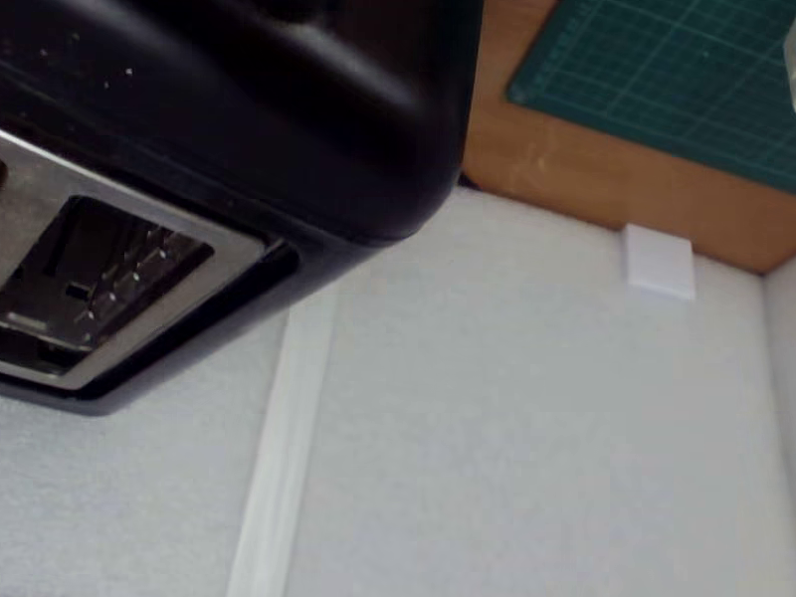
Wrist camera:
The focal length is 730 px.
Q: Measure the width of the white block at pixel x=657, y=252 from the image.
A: approx. 3.0 in
